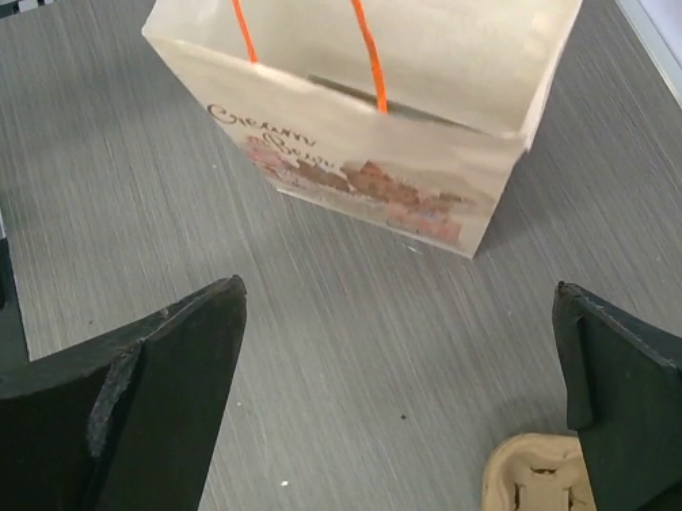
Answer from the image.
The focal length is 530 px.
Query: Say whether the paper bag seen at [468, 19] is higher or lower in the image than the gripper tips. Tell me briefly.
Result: In the image, the paper bag seen at [468, 19] appears higher than the gripper tips.
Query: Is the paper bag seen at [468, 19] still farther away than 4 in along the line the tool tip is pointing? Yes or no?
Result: Yes
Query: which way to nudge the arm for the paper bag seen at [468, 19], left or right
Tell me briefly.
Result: Relative to the gripper, the paper bag seen at [468, 19] is on the right.
